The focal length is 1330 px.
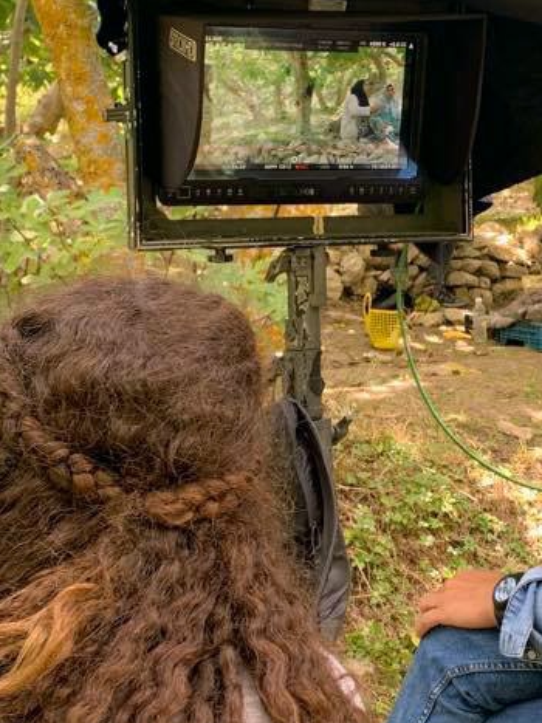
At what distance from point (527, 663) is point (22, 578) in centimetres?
102

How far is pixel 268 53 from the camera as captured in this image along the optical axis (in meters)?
2.07

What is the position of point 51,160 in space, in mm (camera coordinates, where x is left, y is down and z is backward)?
(888, -825, -5482)

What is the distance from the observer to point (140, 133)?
6.77 ft

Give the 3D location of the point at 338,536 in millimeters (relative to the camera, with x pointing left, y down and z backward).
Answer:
(-104, 261, -2036)

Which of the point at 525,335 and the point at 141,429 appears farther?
the point at 525,335

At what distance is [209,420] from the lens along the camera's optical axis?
115cm

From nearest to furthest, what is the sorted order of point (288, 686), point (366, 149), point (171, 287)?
point (288, 686) < point (171, 287) < point (366, 149)

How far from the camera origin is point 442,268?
240cm

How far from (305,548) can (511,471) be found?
11.0ft

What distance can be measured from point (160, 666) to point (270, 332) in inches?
106

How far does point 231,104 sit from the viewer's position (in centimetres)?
208

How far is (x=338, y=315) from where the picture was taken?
8108 mm

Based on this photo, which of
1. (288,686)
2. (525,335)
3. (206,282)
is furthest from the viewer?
(525,335)

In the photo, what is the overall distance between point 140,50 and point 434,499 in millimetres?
2968

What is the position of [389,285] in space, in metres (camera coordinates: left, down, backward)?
(-0.68, -0.44, -7.59)

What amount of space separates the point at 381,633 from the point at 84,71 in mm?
1863

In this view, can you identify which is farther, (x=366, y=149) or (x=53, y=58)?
(x=53, y=58)

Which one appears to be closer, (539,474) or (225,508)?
(225,508)

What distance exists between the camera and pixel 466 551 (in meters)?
4.59

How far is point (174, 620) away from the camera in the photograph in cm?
108

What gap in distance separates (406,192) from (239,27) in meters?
0.42

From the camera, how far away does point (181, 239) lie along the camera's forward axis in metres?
2.12
